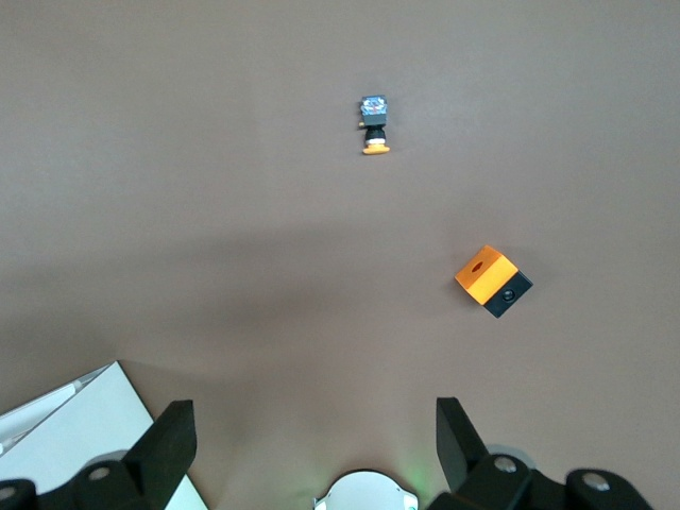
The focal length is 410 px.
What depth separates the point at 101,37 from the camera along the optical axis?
0.59m

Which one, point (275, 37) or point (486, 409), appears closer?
point (275, 37)

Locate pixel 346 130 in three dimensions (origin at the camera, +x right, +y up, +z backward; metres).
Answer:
(0.006, 0.187, -0.608)

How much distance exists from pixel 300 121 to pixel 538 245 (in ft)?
1.35

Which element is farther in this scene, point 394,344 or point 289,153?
point 394,344

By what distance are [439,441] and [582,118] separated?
60.7 cm

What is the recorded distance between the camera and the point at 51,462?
513 millimetres

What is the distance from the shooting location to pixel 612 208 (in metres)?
0.62

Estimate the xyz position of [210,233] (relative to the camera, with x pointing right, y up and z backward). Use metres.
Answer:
(-0.208, 0.037, -0.650)

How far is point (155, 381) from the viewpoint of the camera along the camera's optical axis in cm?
71.2

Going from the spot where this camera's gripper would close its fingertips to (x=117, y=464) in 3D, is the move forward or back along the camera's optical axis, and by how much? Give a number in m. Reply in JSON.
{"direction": "back", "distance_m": 0.055}

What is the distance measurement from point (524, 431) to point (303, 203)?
0.55 m

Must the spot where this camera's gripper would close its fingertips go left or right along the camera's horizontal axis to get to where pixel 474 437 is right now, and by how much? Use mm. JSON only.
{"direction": "right", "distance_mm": 49}

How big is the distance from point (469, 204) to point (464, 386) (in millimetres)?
309

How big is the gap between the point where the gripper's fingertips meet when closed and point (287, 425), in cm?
61.7

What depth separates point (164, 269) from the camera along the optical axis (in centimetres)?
66.6

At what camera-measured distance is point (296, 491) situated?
2.485 feet

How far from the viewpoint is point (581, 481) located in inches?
3.76

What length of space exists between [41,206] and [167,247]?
208 millimetres

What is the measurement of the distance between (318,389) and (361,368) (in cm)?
8.5

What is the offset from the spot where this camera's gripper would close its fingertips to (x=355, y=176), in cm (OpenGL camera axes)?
(3.0, 18.0, -45.9)

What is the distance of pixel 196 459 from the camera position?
2.448 ft

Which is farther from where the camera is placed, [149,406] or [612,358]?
[149,406]

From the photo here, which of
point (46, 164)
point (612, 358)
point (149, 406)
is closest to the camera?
point (46, 164)

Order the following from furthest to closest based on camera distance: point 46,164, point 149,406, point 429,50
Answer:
point 149,406 > point 46,164 > point 429,50

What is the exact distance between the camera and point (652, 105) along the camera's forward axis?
0.58m

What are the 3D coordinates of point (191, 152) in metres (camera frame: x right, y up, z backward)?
(-0.229, 0.158, -0.623)
